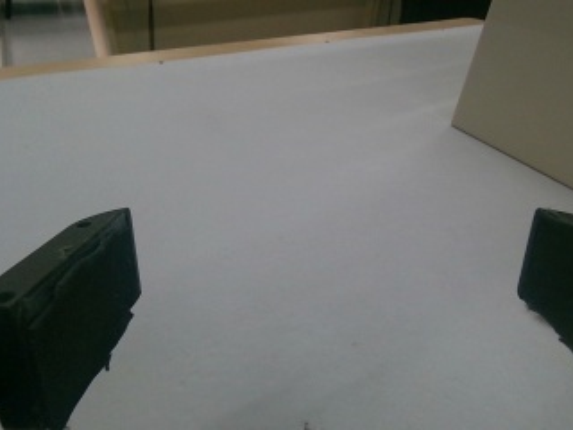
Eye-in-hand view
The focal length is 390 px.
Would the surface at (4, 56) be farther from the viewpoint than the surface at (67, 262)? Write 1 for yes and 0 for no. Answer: 1
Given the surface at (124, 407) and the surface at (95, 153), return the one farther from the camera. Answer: The surface at (95, 153) is further away.
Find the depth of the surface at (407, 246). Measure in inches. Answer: I'd estimate 8.0 inches.
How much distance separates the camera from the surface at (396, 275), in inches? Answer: Somewhere near 7.3 inches.
